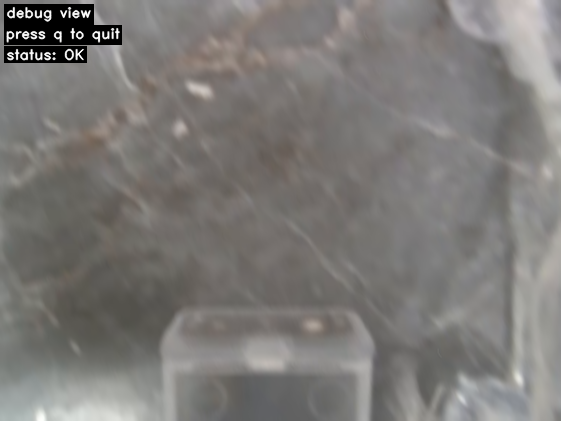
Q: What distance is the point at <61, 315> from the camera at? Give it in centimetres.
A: ~9.2 cm.
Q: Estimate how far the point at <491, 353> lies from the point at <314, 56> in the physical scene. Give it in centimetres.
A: ~6.2 cm.
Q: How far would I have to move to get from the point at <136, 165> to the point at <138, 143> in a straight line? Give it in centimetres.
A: ~0.4 cm.
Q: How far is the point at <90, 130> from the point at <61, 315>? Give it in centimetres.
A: ~3.3 cm.
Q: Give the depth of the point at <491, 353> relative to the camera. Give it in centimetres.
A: ~9.4 cm.
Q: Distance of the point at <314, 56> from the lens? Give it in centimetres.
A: ~8.5 cm.
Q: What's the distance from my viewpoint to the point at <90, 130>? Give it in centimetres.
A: ~8.7 cm.
